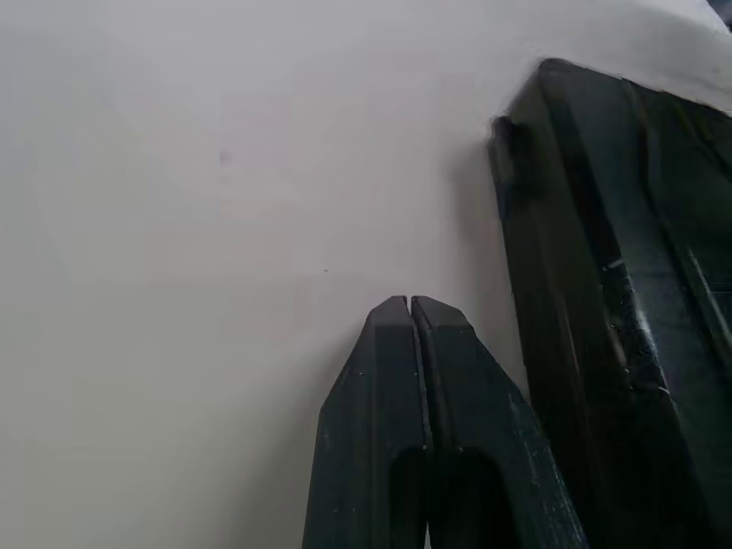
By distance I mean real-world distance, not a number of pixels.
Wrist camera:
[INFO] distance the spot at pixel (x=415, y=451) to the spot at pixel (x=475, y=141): 113 millimetres.
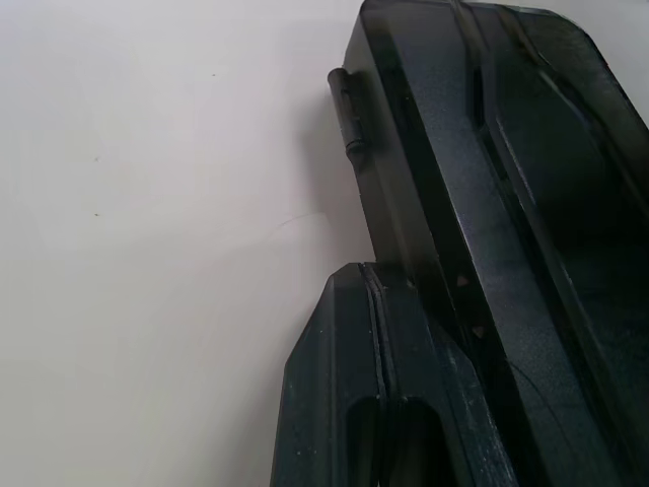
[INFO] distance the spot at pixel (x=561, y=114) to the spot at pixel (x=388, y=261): 56 millimetres.
